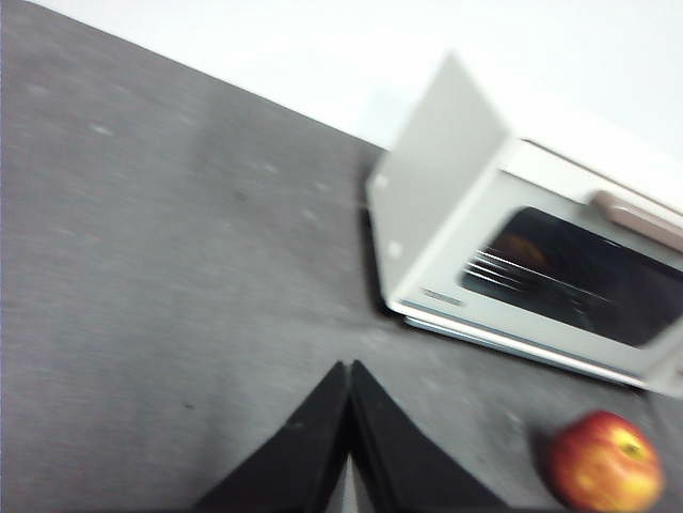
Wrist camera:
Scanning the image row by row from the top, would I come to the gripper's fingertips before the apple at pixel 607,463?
yes
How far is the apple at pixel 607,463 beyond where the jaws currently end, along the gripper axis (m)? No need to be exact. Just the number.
0.17
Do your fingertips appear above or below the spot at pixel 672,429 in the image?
above
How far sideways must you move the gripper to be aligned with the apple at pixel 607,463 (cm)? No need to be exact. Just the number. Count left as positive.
-18
